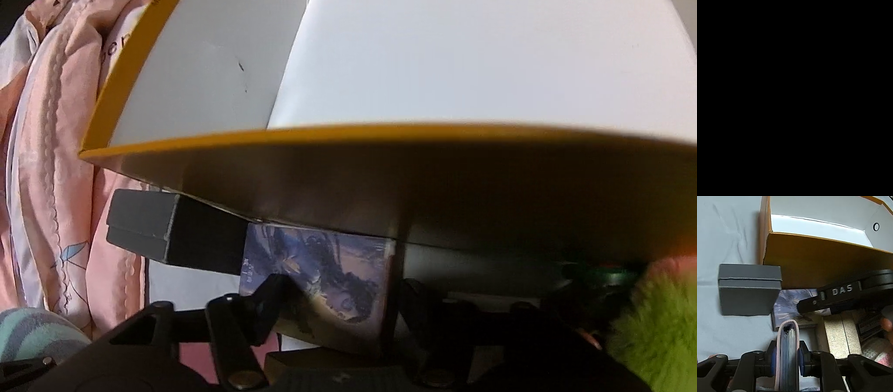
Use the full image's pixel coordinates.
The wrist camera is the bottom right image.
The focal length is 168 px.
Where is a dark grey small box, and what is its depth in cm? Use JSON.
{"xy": [748, 289], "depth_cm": 18.4}
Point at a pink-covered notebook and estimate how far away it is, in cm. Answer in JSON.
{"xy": [788, 348], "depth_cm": 13.6}
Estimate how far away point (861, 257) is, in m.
0.205
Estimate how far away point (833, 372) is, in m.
0.077
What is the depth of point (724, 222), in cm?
31.5
